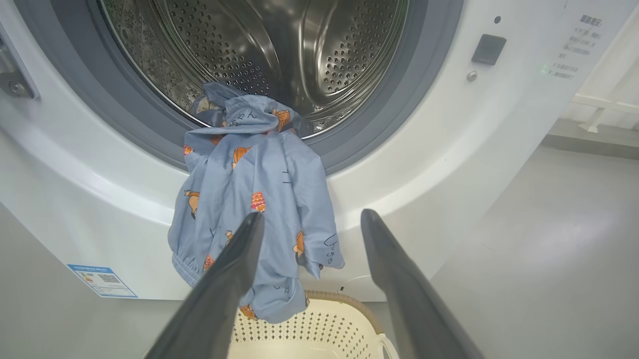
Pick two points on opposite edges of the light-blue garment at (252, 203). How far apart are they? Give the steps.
Actual size ≈ 16.7 cm
Opposite edges: (179, 191), (334, 218)
Apparent size = sqrt((334 - 179)^2 + (218 - 191)^2) = 157 px
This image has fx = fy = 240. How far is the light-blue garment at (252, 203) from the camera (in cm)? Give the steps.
Distance = focal length * actual size / apparent size = 240 * 16.7 / 157 = 25.5 cm
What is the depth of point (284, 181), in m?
0.250
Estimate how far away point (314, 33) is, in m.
0.492
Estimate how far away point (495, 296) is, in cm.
51.3
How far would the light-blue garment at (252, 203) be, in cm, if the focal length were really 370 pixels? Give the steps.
Distance = focal length * actual size / apparent size = 370 * 16.7 / 157 = 39.4 cm
